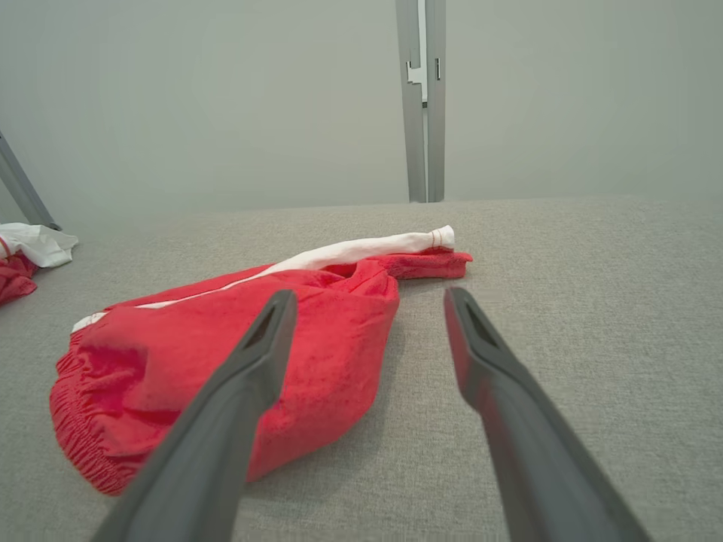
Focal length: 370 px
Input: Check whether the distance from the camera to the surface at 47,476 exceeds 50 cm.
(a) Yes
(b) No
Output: b
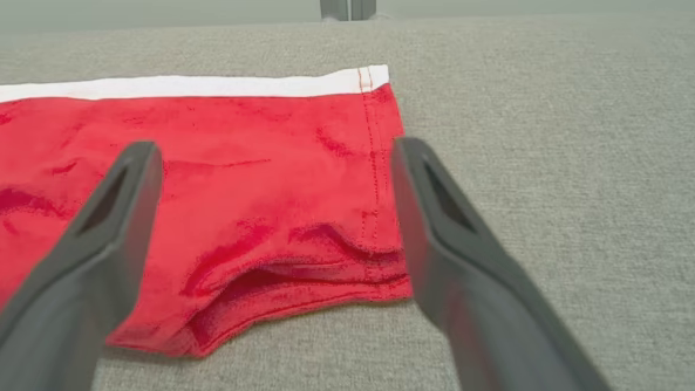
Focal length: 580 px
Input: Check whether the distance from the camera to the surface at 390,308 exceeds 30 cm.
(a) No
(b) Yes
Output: a
